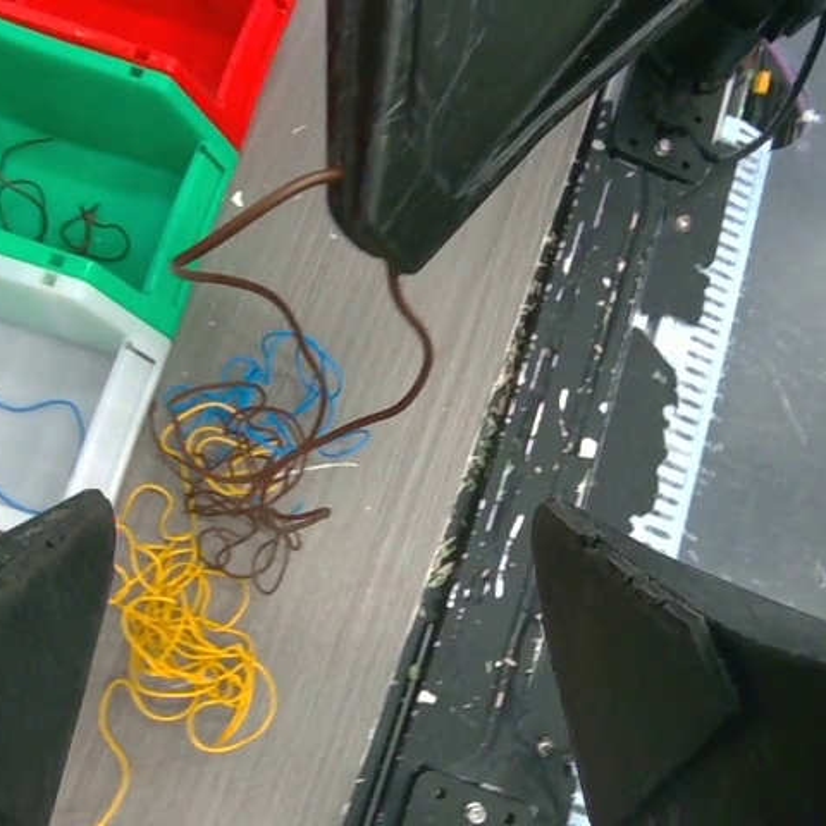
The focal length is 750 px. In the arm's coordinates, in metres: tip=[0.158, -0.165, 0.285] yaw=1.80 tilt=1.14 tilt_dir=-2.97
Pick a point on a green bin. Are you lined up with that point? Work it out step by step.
Green bin: pixel (197, 176)
Spot straight below the gripper: (263, 576)
Error right in the picture ≈ -0.043 m
Error up in the picture ≈ 0.213 m
Picture right, in the arm's axes = (cos(yaw), sin(yaw)) = (cos(1.80), sin(1.80)) = (-0.227, 0.974)
Picture up, in the arm's axes = (-sin(yaw), cos(yaw)) = (-0.974, -0.227)
Move = error right · picture right + error up · picture up = -0.043 · (-0.227, 0.974) + 0.213 · (-0.974, -0.227) = (-0.198, -0.090) m
Goal = tip + move = (0.158, -0.165) + (-0.198, -0.090) = (-0.040, -0.255) m
Length of the move = √((-0.198)² + (-0.090)²) = 0.217 m
Lined up (within 0.02 m)? 0.217 ≥ 0.02, so no
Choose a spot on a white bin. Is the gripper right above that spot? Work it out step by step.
White bin: pixel (105, 413)
Spot straight below the gripper: (263, 576)
Error right in the picture ≈ -0.083 m
Error up in the picture ≈ 0.077 m
Picture right, in the arm's axes = (cos(yaw), sin(yaw)) = (cos(1.80), sin(1.80)) = (-0.227, 0.974)
Picture up, in the arm's axes = (-sin(yaw), cos(yaw)) = (-0.974, -0.227)
Move = error right · picture right + error up · picture up = -0.083 · (-0.227, 0.974) + 0.077 · (-0.974, -0.227) = (-0.056, -0.098) m
Goal = tip + move = (0.158, -0.165) + (-0.056, -0.098) = (0.102, -0.263) m
Length of the move = √((-0.056)² + (-0.098)²) = 0.113 m
Lined up (within 0.02 m)? 0.113 ≥ 0.02, so no
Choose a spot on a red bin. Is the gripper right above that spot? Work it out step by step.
Red bin: pixel (171, 33)
Spot straight below the gripper: (263, 576)
Error right in the picture ≈ -0.067 m
Error up in the picture ≈ 0.340 m
Picture right, in the arm's axes = (cos(yaw), sin(yaw)) = (cos(1.80), sin(1.80)) = (-0.227, 0.974)
Picture up, in the arm's axes = (-sin(yaw), cos(yaw)) = (-0.974, -0.227)
Move = error right · picture right + error up · picture up = -0.067 · (-0.227, 0.974) + 0.340 · (-0.974, -0.227) = (-0.316, -0.142) m
Goal = tip + move = (0.158, -0.165) + (-0.316, -0.142) = (-0.158, -0.307) m
Length of the move = √((-0.316)² + (-0.142)²) = 0.346 m
Lined up (within 0.02 m)? 0.346 ≥ 0.02, so no
